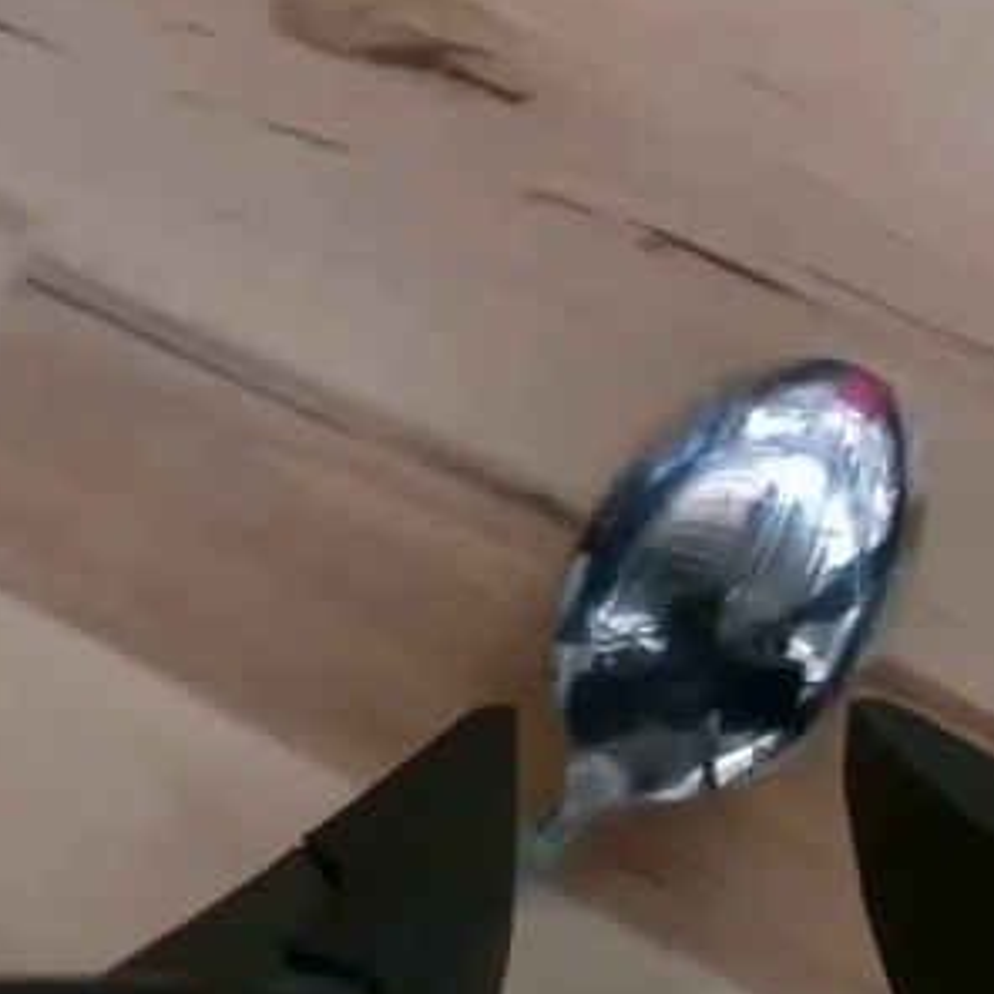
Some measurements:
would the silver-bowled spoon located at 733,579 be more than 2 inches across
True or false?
false
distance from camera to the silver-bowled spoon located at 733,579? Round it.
5 inches
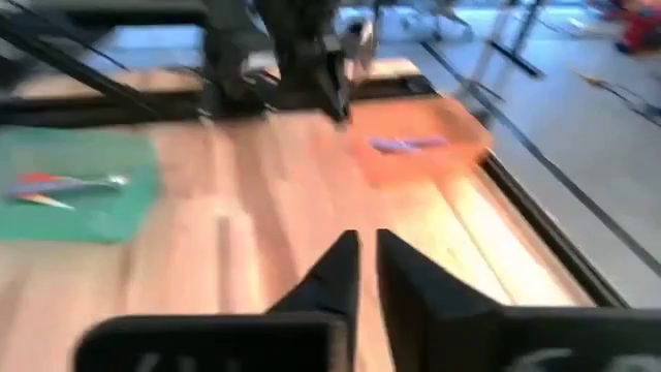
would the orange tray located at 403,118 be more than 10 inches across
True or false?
false
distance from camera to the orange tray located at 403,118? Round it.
22 inches
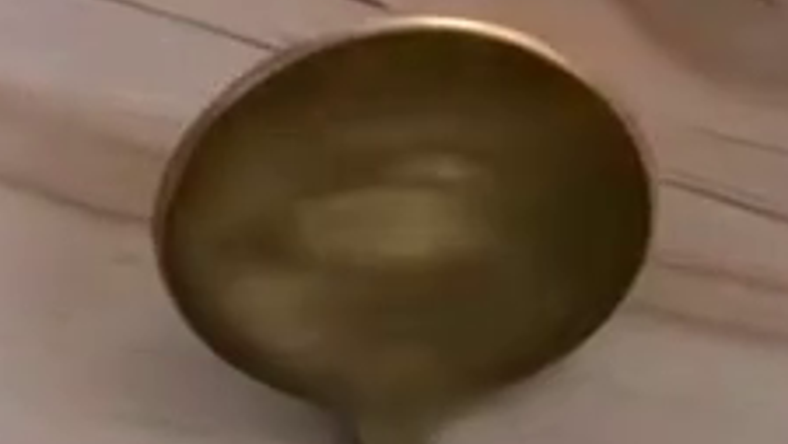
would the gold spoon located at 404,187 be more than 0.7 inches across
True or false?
true
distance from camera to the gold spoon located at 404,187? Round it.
4 inches
